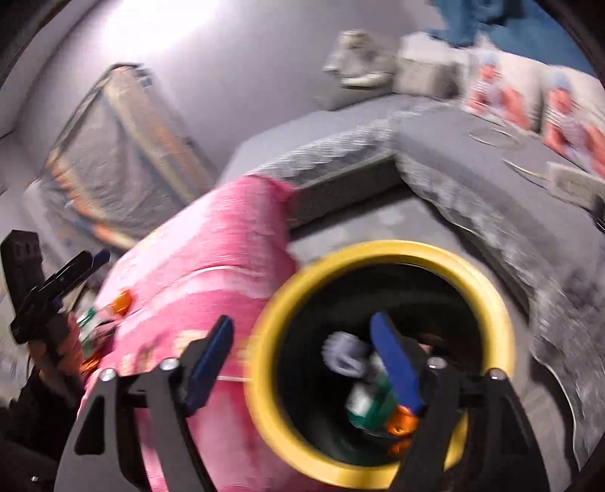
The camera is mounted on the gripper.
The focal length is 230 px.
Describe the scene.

A gripper is held over a black container with a yellow rim that has a few small items inside. Beside it is a surface draped in pink patterned cloth, and behind it is a grey corner sofa with cushions. Another gripper is visible at the left edge.

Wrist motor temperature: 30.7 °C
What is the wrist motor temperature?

30.7 °C

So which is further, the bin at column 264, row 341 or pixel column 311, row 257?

Pixel column 311, row 257

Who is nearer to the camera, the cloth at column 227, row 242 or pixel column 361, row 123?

The cloth at column 227, row 242

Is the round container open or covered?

Open at the top

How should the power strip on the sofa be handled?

Hold it by its casing and avoid pulling on the cord.

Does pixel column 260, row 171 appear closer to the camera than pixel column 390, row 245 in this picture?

No

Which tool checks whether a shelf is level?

A spirit level

